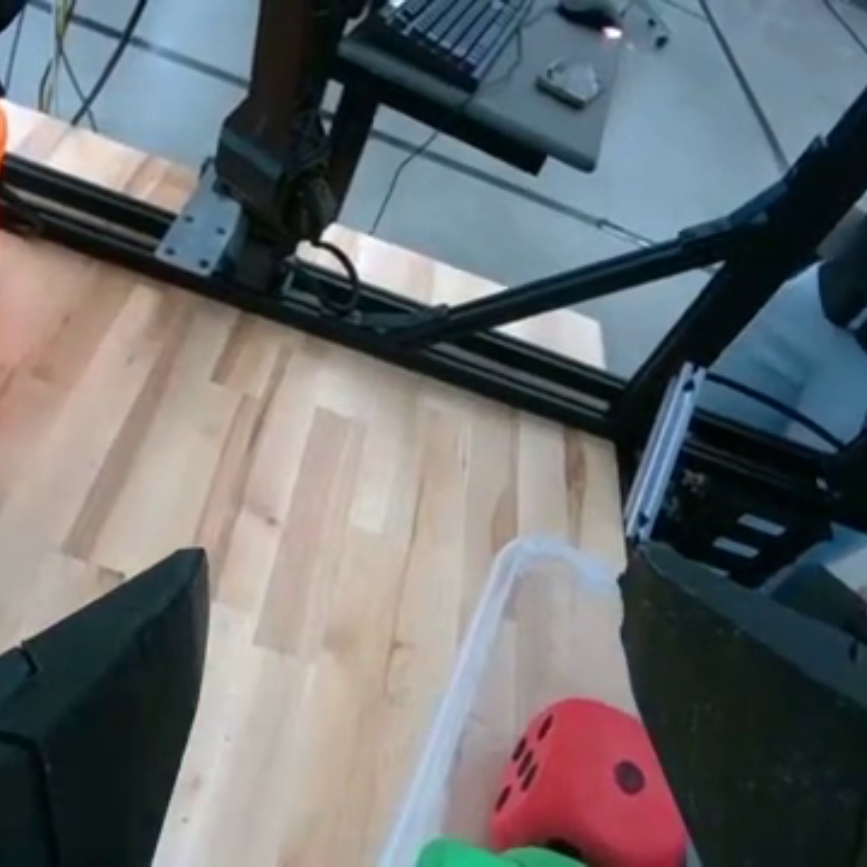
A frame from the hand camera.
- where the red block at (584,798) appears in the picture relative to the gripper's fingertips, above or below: below
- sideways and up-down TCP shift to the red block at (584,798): 0.107 metres to the right, 0.238 metres down
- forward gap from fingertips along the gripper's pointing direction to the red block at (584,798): 0.200 metres
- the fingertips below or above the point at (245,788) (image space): above
